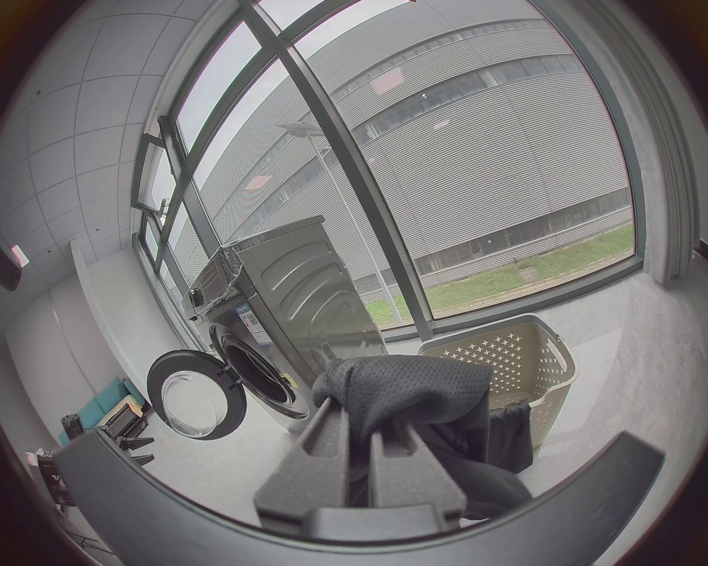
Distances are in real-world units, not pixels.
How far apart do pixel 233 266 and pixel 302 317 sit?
0.678 feet

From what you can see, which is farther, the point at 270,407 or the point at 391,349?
the point at 391,349

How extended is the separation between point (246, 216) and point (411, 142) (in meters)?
1.232

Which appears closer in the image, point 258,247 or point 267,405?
point 258,247

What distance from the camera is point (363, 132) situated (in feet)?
2.643

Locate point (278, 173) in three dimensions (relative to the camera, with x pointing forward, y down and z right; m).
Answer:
(1.048, -0.679, -0.475)

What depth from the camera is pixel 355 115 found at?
776 millimetres

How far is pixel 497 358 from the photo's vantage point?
0.479m

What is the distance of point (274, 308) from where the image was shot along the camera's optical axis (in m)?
0.414

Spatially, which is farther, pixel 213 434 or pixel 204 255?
pixel 204 255

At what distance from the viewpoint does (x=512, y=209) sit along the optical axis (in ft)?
2.337

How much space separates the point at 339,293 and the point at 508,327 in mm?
524

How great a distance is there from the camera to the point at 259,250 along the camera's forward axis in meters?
0.418

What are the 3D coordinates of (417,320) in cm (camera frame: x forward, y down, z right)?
(97.4, 19.9, 33.0)

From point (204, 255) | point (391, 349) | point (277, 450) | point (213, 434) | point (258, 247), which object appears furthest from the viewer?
point (204, 255)

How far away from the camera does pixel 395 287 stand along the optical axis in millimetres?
1082

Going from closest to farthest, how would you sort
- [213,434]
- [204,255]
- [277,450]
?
[213,434] → [277,450] → [204,255]

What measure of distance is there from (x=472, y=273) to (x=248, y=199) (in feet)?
5.037

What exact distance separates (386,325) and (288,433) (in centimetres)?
86.5

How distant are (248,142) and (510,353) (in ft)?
5.807

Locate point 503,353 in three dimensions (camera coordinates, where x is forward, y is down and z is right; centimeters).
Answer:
(46.8, 21.5, 44.8)

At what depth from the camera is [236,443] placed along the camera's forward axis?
0.837 meters

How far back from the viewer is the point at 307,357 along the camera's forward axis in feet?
1.466
